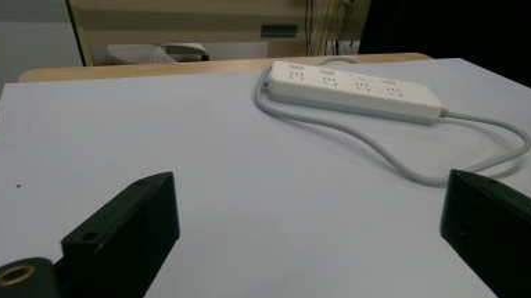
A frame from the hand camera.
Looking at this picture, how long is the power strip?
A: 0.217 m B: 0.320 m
A
